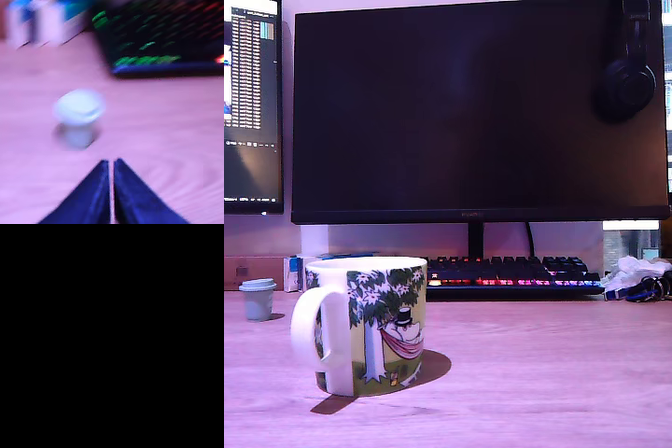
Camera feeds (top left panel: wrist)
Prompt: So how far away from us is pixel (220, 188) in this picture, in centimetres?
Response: 31.3 centimetres

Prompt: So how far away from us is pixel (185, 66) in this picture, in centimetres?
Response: 42.2 centimetres

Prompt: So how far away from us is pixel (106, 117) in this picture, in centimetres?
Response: 36.6 centimetres

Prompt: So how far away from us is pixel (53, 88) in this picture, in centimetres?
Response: 39.3 centimetres

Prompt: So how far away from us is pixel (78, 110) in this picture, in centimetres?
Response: 30.2 centimetres

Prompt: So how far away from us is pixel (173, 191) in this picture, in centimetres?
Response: 30.4 centimetres

